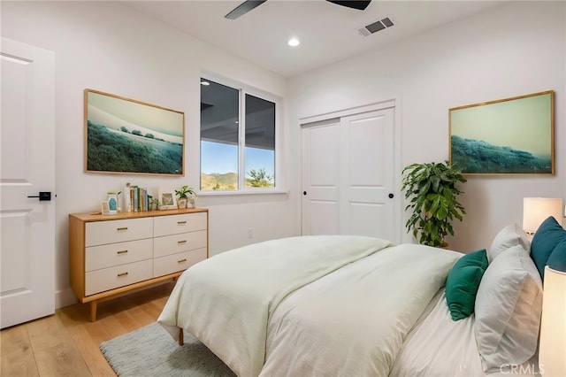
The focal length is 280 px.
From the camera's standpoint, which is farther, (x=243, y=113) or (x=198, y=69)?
(x=243, y=113)

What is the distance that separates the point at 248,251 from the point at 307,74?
333 centimetres

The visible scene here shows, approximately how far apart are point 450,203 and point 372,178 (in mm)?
1089

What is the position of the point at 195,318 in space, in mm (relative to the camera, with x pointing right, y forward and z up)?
(-475, 1492, -700)

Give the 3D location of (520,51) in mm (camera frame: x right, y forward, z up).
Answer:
(2250, 2617, 1295)

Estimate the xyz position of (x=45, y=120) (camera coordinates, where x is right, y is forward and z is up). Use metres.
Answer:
(-1.88, 2.19, 0.54)

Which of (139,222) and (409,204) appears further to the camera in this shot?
(409,204)

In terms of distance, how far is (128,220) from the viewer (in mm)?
2311

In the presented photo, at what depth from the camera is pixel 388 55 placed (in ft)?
11.4

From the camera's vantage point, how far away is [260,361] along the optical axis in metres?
1.17

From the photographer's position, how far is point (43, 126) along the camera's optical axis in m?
2.18

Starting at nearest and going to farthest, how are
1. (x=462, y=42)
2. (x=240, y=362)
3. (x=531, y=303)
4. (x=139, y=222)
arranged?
(x=531, y=303) → (x=240, y=362) → (x=139, y=222) → (x=462, y=42)

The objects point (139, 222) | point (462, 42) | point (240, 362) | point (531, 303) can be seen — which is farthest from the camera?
point (462, 42)

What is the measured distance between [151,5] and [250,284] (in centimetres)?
289

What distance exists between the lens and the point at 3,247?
2.01 metres

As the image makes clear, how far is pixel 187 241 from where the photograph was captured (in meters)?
2.73

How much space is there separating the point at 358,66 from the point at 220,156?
2224 mm

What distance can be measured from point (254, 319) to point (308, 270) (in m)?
0.42

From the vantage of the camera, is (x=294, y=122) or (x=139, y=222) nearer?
(x=139, y=222)

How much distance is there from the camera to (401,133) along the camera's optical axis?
11.1 ft

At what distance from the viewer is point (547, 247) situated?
1.18m

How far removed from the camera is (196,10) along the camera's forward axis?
9.16ft

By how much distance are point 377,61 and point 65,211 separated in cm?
378
